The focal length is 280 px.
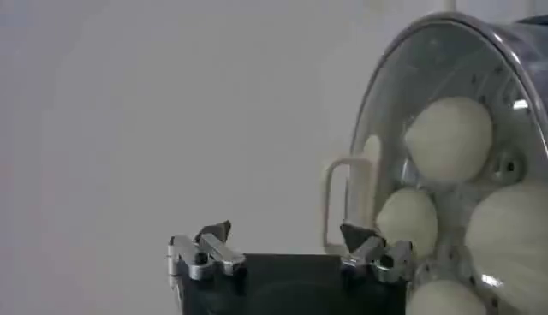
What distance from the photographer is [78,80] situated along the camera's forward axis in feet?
1.832

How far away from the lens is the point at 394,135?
1.121 ft

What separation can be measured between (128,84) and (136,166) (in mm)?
166

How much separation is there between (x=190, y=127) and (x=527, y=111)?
50.7cm

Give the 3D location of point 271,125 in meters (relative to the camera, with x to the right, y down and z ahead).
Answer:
(-0.002, -0.066, 0.574)

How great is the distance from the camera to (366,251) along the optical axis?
0.139 metres

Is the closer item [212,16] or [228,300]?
[228,300]

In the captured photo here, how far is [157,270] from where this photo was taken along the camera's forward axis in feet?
1.941

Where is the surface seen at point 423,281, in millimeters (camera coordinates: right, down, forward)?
(160, 130, 296)

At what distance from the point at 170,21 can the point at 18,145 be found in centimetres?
39.4

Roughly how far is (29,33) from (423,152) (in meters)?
0.715

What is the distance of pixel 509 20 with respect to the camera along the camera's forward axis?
396mm

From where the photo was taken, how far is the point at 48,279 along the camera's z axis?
58.7 cm

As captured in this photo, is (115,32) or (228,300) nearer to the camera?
(228,300)

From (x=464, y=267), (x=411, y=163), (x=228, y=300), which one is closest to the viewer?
(x=228, y=300)

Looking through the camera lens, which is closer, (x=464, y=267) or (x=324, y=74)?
(x=464, y=267)

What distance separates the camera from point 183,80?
1.846 ft

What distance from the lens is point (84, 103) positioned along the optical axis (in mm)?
563

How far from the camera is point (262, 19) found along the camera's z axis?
1.826 ft

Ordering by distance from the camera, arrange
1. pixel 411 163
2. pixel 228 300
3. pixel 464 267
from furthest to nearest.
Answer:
pixel 411 163 > pixel 464 267 > pixel 228 300

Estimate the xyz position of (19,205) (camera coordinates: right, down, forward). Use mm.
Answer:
(-518, 97, 575)

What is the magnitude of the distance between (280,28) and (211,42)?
13.8cm
